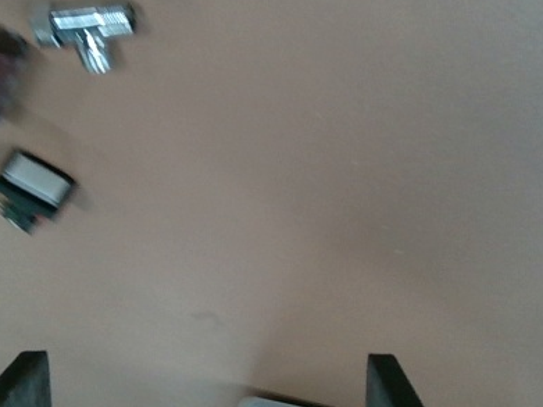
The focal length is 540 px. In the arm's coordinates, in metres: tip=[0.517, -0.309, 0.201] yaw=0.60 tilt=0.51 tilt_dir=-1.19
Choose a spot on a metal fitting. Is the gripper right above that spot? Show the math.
Metal fitting: at (85, 28)
Going straight down, the gripper lands at: (263, 95)
Error right in the image ≈ -0.101 m
Error up in the image ≈ 0.046 m
Image right, in the arm's axes = (cos(yaw), sin(yaw)) = (cos(0.60), sin(0.60)) = (0.825, 0.565)
Image up, in the arm's axes = (-sin(yaw), cos(yaw)) = (-0.565, 0.825)
Move = error right × image right + error up × image up = -0.101 × (0.825, 0.565) + 0.046 × (-0.565, 0.825) = (-0.109, -0.019) m
New position = tip + move = (0.517, -0.309) + (-0.109, -0.019) = (0.408, -0.328) m
Distance to move = √((-0.109)² + (-0.019)²) = 0.111 m
Lined up (within 0.02 m)? 0.111 ≥ 0.02, so no
